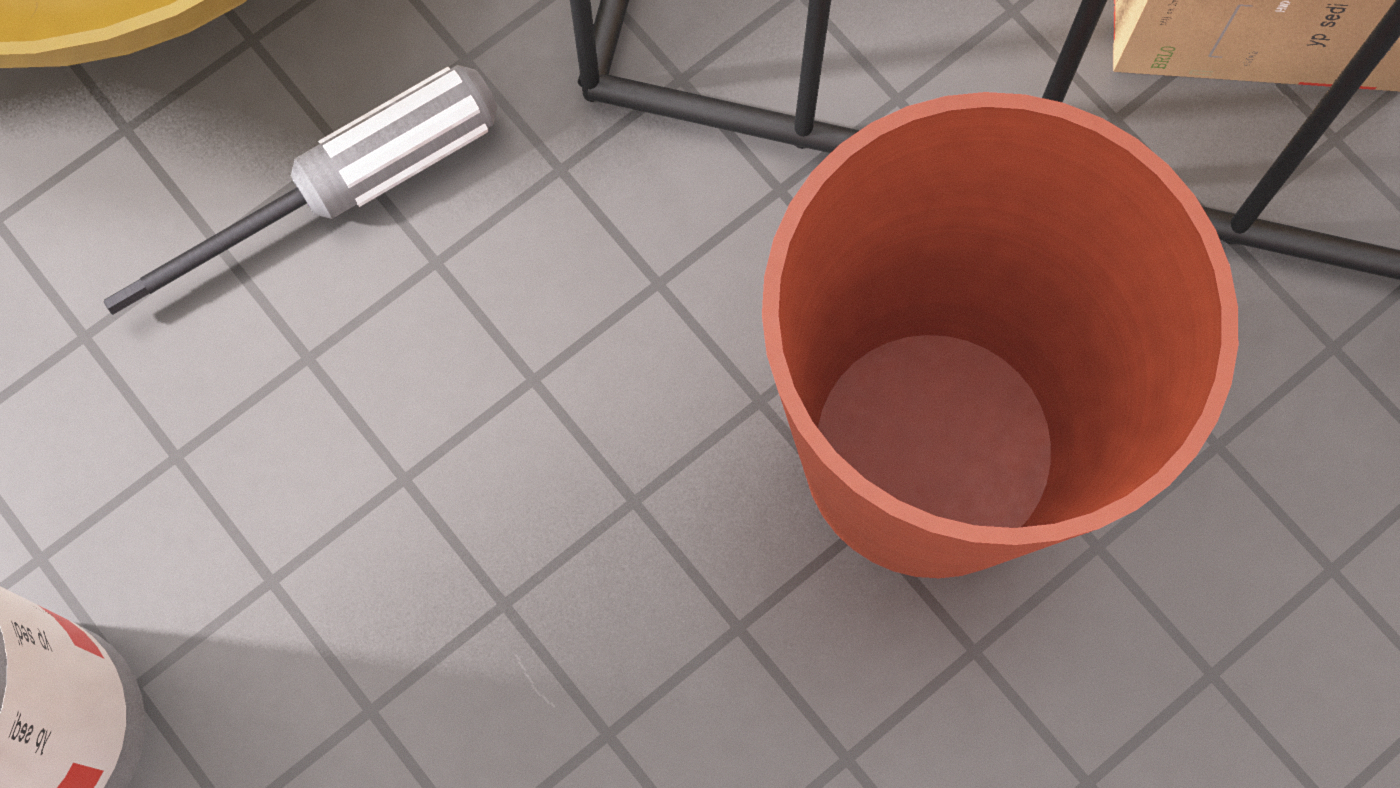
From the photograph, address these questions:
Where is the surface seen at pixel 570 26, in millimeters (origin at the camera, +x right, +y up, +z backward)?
(-32, 92, -469)

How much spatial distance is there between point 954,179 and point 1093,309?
0.045 metres

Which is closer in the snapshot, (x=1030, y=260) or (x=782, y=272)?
(x=782, y=272)

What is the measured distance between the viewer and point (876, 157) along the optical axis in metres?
0.356

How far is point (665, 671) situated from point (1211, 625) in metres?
0.125

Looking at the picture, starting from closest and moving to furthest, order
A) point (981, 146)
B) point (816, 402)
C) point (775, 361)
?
point (775, 361), point (981, 146), point (816, 402)

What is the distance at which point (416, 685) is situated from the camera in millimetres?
424

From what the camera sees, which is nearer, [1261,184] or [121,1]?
[1261,184]

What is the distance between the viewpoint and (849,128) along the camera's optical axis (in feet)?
1.492

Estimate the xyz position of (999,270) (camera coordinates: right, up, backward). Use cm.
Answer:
(6.5, 2.7, -40.8)

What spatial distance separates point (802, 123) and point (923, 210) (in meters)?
0.070

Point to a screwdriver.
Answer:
[354,164]

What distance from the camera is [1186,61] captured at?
457mm

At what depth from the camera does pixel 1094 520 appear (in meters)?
0.329

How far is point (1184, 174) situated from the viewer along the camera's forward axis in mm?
459

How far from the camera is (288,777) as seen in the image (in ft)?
1.374

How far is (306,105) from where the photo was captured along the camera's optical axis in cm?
46.3

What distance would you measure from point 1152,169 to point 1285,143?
5.12 inches
